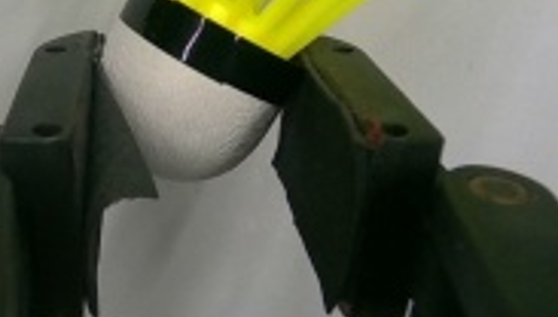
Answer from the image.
the spot at pixel (379, 10) vs the spot at pixel (123, 111) nearer = spot at pixel (123, 111)
front-most of the spot at pixel (233, 147), the spot at pixel (471, 59) = spot at pixel (233, 147)
range offset the spot at pixel (263, 166) behind the spot at pixel (47, 153) (centimeters) = 6.3
